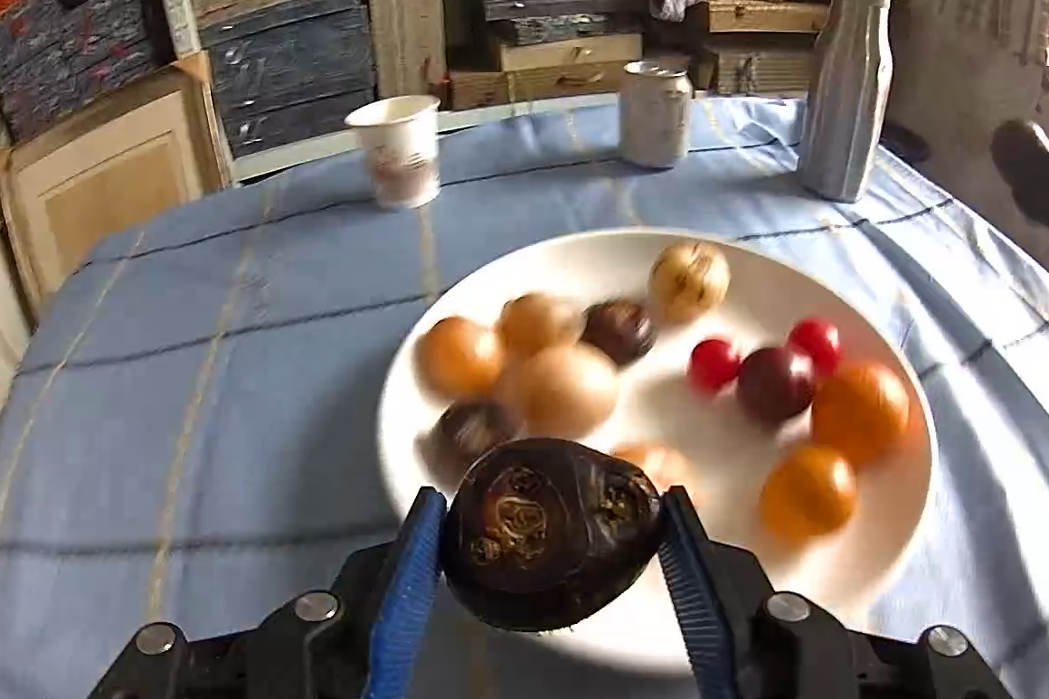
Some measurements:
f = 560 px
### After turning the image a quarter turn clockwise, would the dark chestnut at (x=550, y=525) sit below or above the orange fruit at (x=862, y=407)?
above

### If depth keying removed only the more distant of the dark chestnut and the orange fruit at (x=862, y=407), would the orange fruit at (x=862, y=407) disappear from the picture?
yes

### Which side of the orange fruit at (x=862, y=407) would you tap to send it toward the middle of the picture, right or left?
right

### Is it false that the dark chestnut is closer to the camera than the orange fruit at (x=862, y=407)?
no

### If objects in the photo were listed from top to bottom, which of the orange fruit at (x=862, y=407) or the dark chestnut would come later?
the dark chestnut

